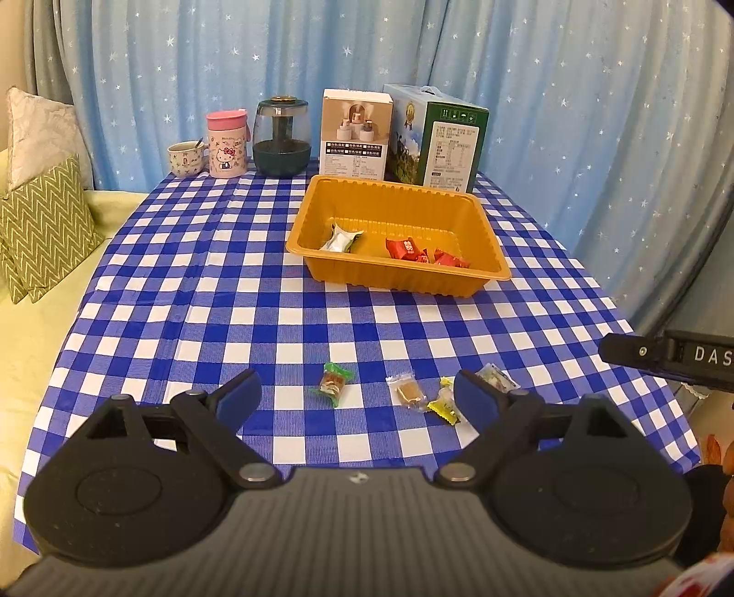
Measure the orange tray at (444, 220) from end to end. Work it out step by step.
True size ≈ 27.2 cm
Edge pixels: (293, 224), (500, 249)
Apparent size = sqrt((500 - 293)^2 + (249 - 224)^2) = 209 px
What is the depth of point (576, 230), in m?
1.009
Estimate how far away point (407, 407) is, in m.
0.313
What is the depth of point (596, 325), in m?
0.421
